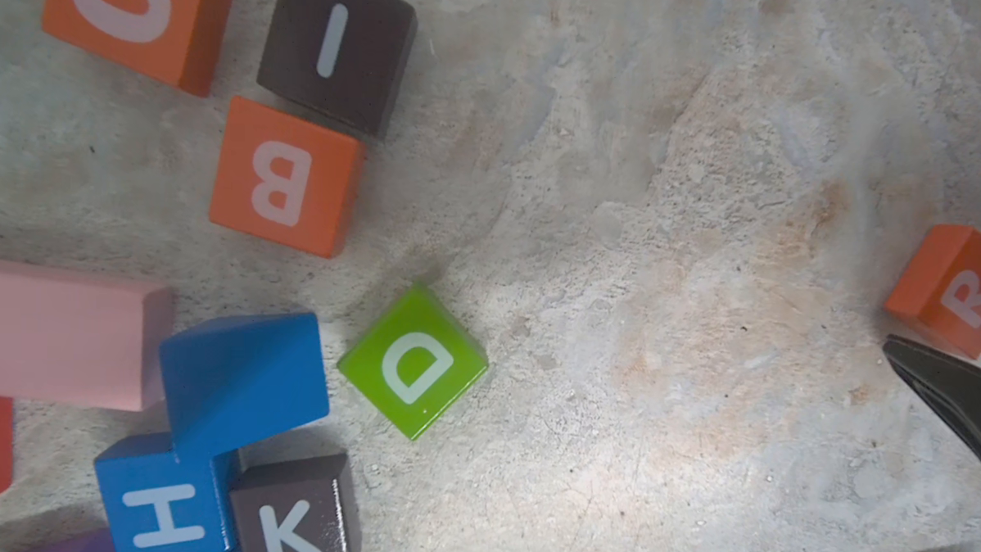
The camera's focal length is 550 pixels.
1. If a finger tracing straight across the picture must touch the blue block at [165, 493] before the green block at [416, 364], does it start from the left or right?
Left
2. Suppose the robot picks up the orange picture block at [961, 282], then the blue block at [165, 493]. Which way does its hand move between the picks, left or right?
Left
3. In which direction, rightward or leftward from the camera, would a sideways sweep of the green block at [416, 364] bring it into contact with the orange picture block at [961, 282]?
Rightward
